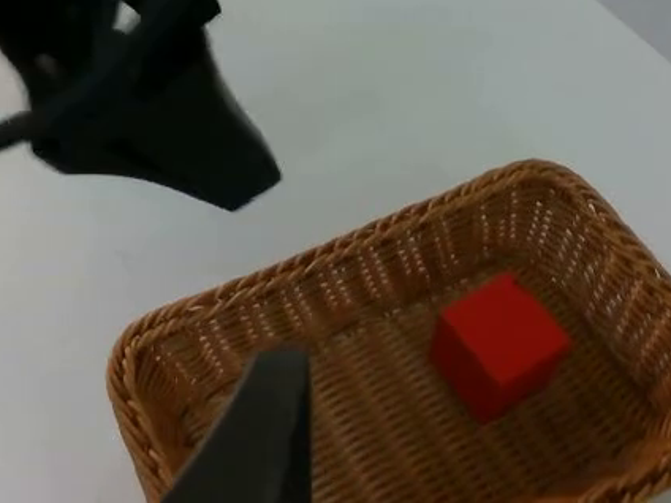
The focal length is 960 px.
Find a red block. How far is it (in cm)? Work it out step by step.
Position in the image: (499, 348)
Edges: (449, 382), (544, 309)
Apparent size = sqrt((544 - 449)**2 + (382 - 309)**2) = 120 px
Real size ~ 6.6 cm
Distance from the camera = focal length * real size / apparent size = 960 * 6.6 / 120 = 52.8 cm
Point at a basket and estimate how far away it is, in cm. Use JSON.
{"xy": [649, 400], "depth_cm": 52.6}
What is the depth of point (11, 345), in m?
0.55
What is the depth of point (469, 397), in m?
0.51
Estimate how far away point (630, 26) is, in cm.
72.5
